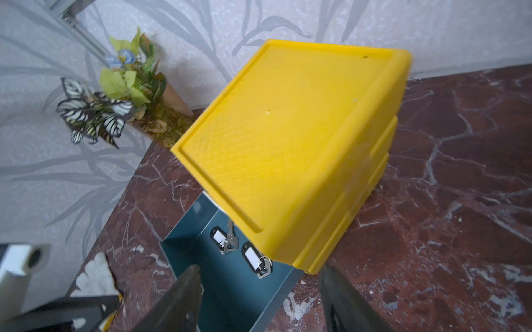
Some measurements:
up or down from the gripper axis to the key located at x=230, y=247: down
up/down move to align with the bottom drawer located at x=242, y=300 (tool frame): 19.1 centimeters down
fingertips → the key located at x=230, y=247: 22.9 centimeters
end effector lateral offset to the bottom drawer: 2.6 centimeters to the left
